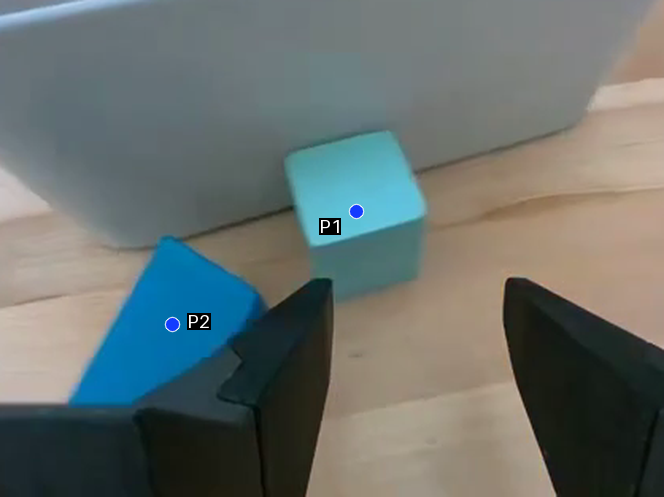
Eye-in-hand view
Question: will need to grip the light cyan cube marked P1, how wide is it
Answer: 0.033 m

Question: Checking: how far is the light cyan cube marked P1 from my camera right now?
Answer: Somewhere near 0.134 m.

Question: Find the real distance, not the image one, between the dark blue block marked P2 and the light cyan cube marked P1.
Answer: roughly 0.053 m

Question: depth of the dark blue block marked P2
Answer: It's roughly 0.125 m from the lens.

